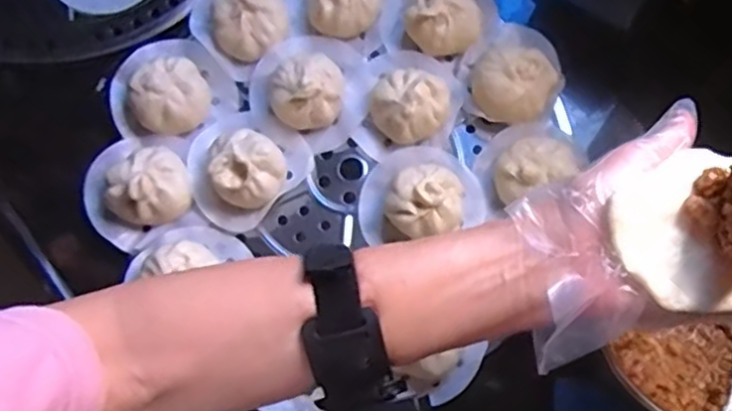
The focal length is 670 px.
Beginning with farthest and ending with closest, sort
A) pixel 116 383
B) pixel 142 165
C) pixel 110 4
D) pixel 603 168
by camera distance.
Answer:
pixel 110 4 > pixel 142 165 > pixel 603 168 > pixel 116 383

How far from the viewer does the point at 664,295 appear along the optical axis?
299 millimetres

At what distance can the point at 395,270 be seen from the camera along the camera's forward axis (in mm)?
314

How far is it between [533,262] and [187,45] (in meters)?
0.380

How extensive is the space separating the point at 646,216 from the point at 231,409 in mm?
220

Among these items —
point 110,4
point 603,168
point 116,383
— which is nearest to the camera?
point 116,383

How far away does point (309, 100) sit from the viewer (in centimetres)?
53.2

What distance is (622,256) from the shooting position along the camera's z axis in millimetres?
298

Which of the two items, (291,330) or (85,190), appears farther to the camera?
(85,190)

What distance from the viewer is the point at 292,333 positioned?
11.91 inches

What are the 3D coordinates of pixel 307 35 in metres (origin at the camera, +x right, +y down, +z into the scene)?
(-0.045, -0.137, 0.584)

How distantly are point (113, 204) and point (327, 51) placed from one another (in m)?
0.205

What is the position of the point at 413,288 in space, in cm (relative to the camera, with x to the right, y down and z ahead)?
(2.3, 4.0, 30.8)

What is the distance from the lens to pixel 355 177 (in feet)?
1.789

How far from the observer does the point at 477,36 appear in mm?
553

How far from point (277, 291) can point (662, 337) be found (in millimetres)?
296

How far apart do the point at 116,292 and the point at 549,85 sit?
370 mm

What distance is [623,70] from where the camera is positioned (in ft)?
1.944

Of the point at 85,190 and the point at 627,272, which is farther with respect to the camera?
the point at 85,190

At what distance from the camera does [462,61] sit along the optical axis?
0.563 m

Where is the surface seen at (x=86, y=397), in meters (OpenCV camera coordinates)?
(-0.109, 0.077, 0.268)

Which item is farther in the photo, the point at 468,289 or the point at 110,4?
the point at 110,4

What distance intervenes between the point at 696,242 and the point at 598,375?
17.5cm
